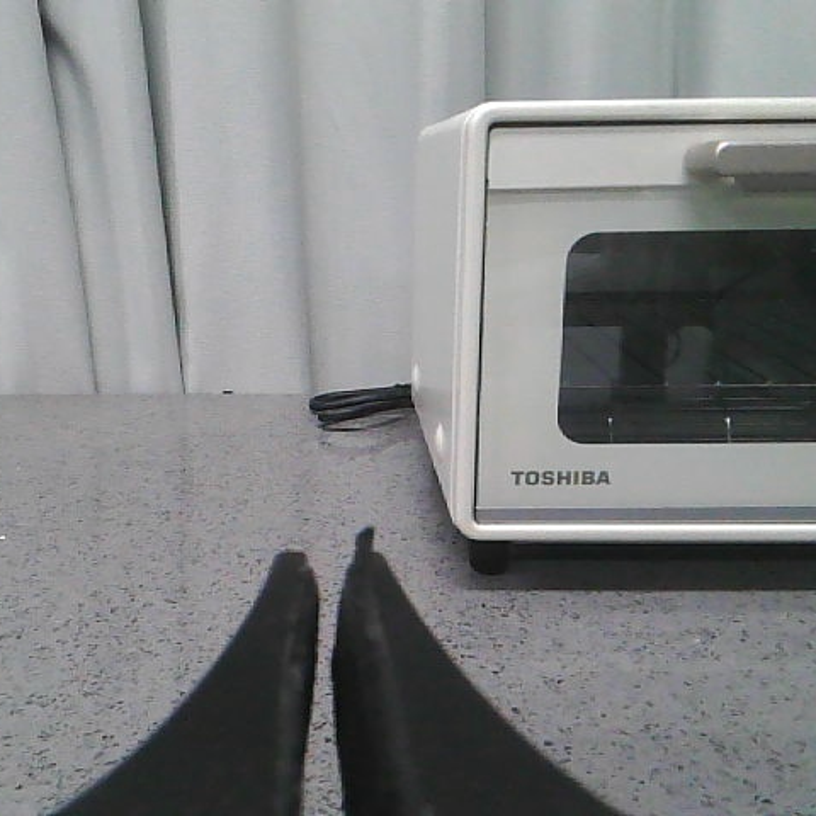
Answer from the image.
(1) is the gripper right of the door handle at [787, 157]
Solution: nope
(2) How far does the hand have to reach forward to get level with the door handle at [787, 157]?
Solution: 20.0 centimetres
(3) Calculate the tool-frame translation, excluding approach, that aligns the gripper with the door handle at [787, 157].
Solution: 16.1 centimetres to the right, then 4.0 centimetres up
